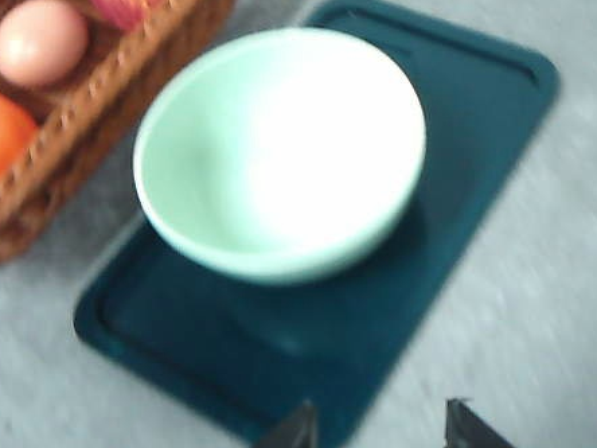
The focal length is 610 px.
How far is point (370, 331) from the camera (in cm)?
29.7
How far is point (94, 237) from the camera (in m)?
0.342
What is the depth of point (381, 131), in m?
0.303
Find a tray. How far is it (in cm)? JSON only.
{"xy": [240, 350], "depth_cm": 30.0}
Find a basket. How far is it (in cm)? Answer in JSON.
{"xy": [85, 115], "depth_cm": 30.3}
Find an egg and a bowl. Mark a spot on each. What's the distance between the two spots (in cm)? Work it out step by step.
Egg: at (42, 35), depth ≈ 35.4 cm
Bowl: at (279, 152), depth ≈ 33.1 cm
Offset in the image plane ≈ 15.8 cm
Depth offset = 35.4 − 33.1 = 2.3 cm
Distance = √(offset in the image plane² + depth offset²) = √(15.8² + 2.3²) = 16.0 cm
